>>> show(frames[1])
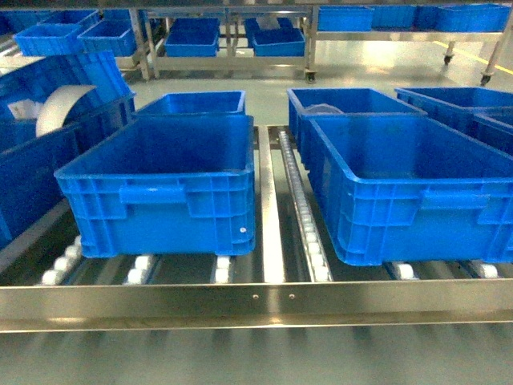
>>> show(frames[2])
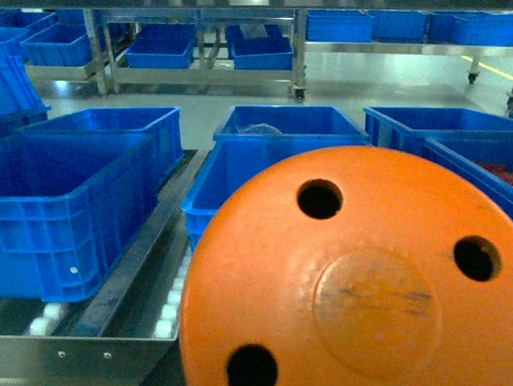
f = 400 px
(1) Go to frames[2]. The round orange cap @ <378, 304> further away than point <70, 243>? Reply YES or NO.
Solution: NO
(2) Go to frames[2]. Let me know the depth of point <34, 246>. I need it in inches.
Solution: I'd say 21.2in.
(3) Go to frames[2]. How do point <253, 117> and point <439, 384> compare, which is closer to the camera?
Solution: Point <439, 384> is closest.
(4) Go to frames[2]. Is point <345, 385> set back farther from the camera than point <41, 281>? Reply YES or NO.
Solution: NO
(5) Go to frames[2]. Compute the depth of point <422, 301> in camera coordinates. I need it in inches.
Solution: Maybe 2.9in.
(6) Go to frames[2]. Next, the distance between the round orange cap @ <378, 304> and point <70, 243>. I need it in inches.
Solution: approx 21.6in
